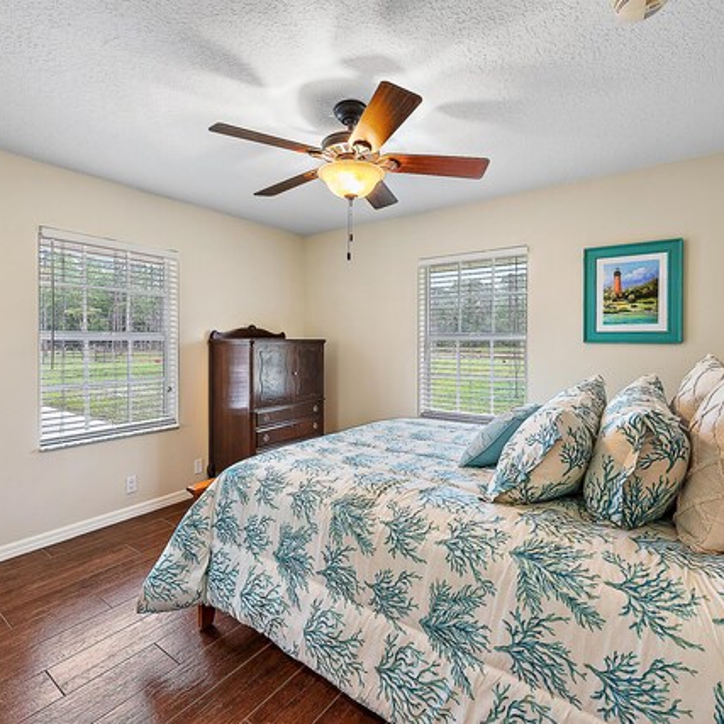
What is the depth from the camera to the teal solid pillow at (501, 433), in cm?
198.5
